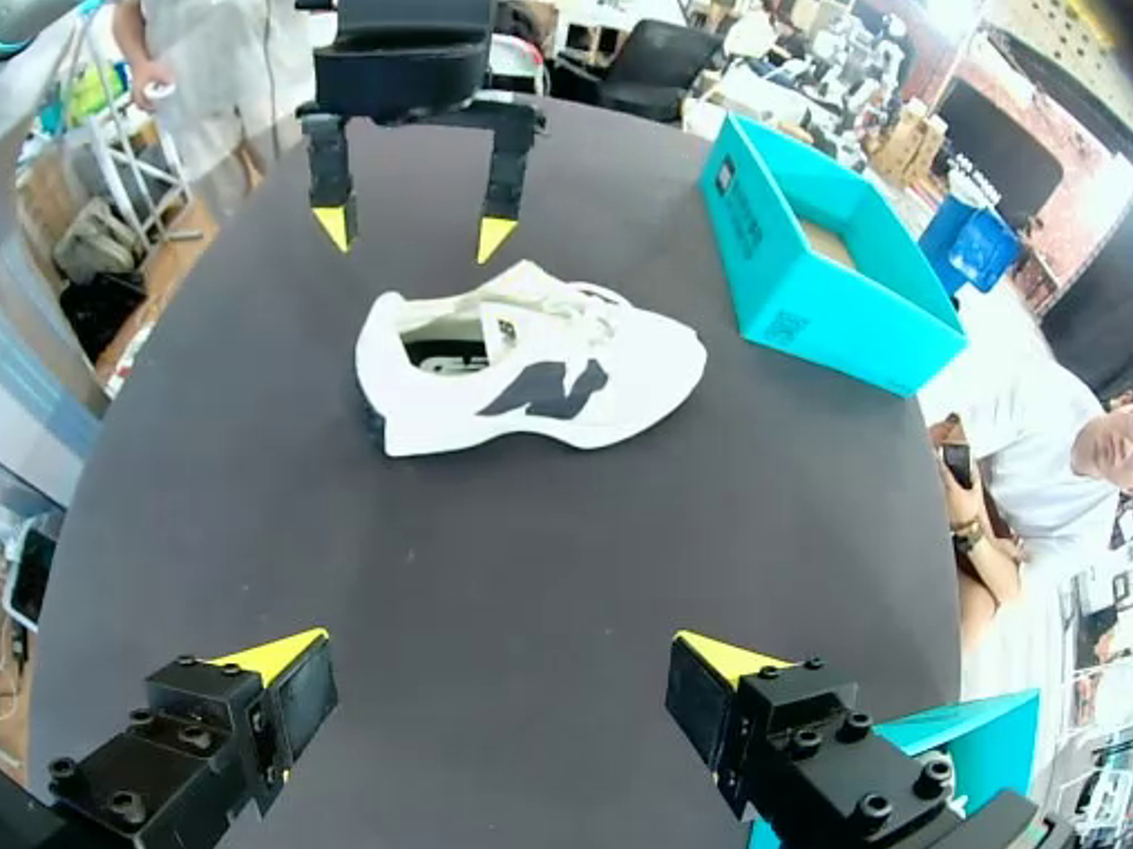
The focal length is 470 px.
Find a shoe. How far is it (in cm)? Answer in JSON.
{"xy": [528, 354], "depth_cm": 30.5}
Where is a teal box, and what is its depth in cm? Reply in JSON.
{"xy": [836, 287], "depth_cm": 35.4}
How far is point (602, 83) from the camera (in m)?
1.203
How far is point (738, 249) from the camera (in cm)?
46.9
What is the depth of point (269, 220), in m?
0.478
